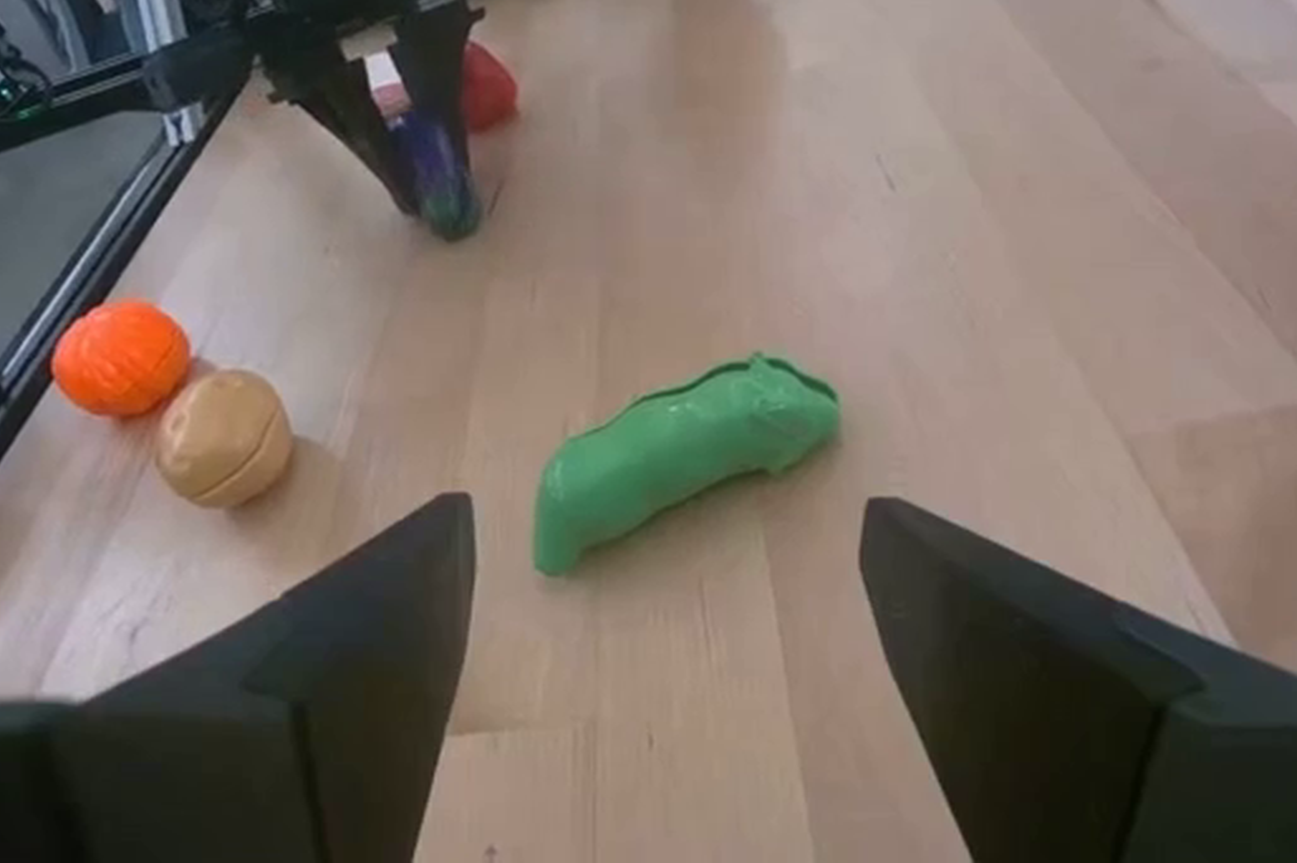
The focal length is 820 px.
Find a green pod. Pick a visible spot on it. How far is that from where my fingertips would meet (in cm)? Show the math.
Where the fingertips would meet: pixel (682, 541), depth ~ 10.9 cm
Green pod: pixel (715, 430), depth ~ 22.0 cm
Forward = object depth - fingertip depth = 22.0 - 10.9 = 11.1 cm
Right of the fingertips ~ 2.0 cm
Down from the fingertips ~ -1.1 cm
Total distance = sqrt(forward**2 + right**2 + down**2) = sqrt(11.1**2 + 2.0**2 + (-1.1)**2) = 11.3 cm
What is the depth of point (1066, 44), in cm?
33.3
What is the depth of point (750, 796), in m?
0.177
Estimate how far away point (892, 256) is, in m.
0.282
